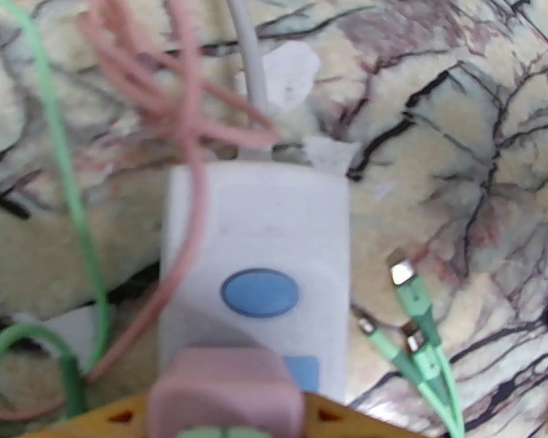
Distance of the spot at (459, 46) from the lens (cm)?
It's about 19.2 centimeters away.
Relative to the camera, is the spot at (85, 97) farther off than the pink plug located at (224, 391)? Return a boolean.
true
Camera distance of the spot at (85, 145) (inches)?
Roughly 5.3 inches from the viewpoint.
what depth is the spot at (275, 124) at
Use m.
Estimated at 0.155 meters.
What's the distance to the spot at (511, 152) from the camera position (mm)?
I'd estimate 192 millimeters.
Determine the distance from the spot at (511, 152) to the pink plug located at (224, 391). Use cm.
They're about 18.7 centimeters apart.
